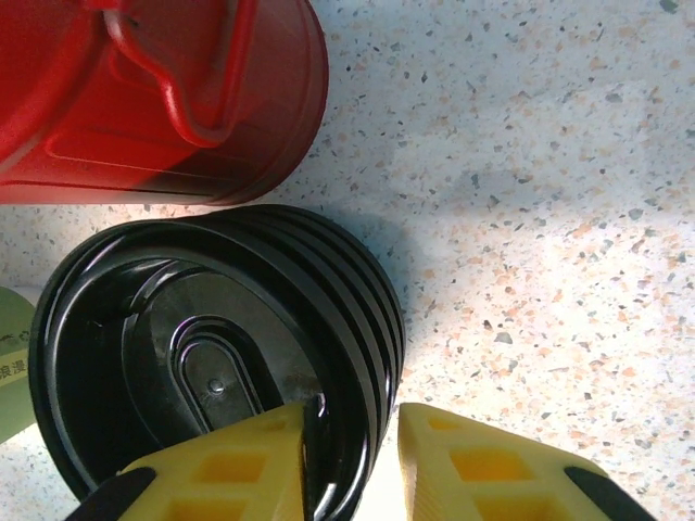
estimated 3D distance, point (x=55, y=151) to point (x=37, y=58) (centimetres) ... 2.0
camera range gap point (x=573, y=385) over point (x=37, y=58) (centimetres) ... 8.2
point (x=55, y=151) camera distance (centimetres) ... 7.3
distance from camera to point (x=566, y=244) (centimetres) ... 13.4
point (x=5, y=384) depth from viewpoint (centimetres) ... 16.0
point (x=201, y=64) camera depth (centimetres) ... 8.0
